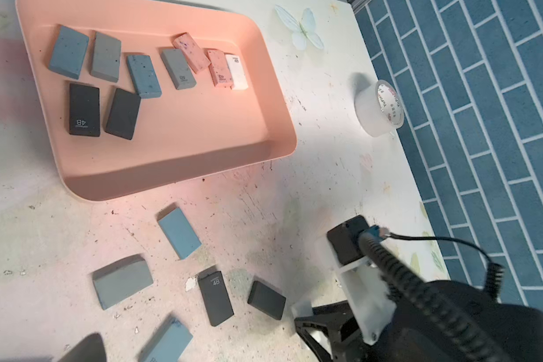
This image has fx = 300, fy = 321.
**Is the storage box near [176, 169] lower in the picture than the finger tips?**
No.

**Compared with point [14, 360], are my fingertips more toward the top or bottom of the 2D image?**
The fingertips are nearer the top of the 2D image than point [14, 360].

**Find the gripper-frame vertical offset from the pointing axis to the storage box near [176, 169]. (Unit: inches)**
Go 2.4 in down.

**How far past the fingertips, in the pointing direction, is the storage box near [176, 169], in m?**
About 0.226 m along the axis.

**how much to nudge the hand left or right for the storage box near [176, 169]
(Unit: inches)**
Probably 3.2 in to the left.

